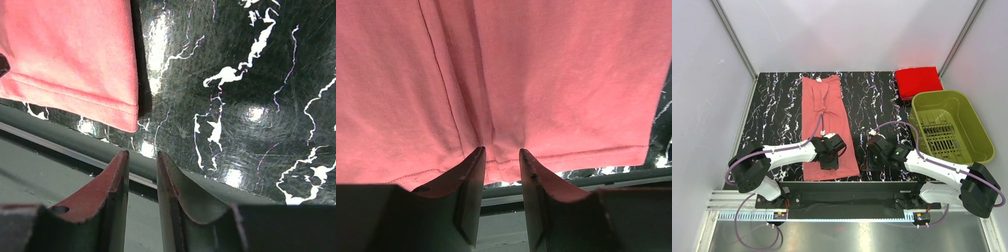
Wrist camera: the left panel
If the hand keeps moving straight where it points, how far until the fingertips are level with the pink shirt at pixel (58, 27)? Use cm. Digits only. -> 8.6
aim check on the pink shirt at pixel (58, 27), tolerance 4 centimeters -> no
